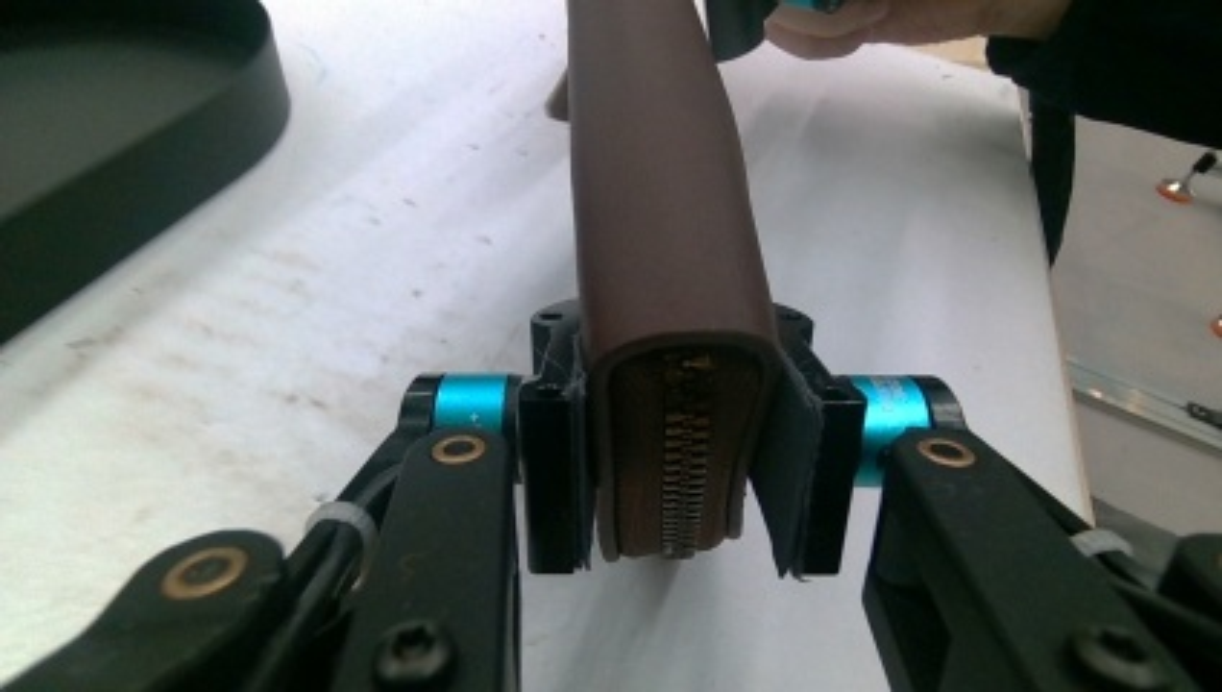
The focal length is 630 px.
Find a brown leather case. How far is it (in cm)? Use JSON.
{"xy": [681, 350], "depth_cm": 8.3}
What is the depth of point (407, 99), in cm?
26.2
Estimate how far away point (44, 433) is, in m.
0.148
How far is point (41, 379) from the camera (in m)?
0.157
